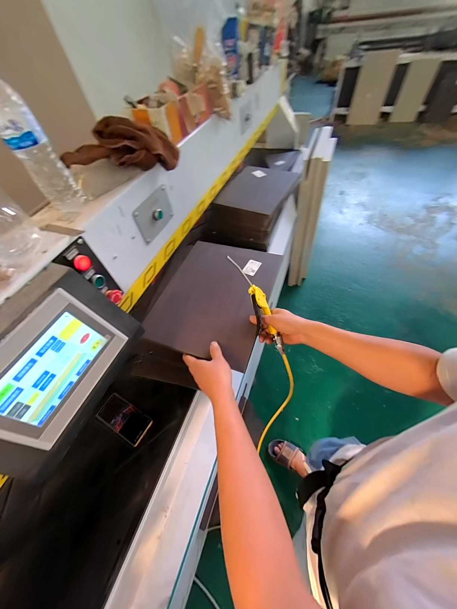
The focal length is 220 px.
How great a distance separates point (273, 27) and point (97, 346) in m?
1.597

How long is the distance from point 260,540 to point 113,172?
27.48 inches

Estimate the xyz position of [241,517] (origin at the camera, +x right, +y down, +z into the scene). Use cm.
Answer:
(1.6, 26.2, 27.2)

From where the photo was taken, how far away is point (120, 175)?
51.4 centimetres

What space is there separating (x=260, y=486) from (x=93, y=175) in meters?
0.650

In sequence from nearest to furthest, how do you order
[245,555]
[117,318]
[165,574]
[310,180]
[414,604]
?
[414,604] → [245,555] → [117,318] → [165,574] → [310,180]

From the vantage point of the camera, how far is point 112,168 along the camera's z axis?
20.12 inches

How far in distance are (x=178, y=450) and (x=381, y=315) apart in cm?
180.8

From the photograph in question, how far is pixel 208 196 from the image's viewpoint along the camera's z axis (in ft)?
2.861

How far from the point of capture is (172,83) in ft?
1.969

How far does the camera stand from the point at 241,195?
1.133 m

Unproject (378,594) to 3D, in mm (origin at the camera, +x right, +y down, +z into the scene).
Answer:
(128, 248, 189)

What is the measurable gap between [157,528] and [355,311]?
71.83 inches

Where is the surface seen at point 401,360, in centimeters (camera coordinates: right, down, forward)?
(32.2, 10.4, 41.2)

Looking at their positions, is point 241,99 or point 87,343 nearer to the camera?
point 87,343

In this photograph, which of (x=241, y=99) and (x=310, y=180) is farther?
(x=310, y=180)

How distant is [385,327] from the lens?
5.683 ft

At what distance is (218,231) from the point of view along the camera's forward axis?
970 millimetres

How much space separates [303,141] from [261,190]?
113.7 centimetres

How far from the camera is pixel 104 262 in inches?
19.45

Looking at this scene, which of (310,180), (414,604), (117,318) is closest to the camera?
(414,604)

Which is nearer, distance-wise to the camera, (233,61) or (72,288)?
(72,288)

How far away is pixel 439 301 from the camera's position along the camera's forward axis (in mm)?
1803
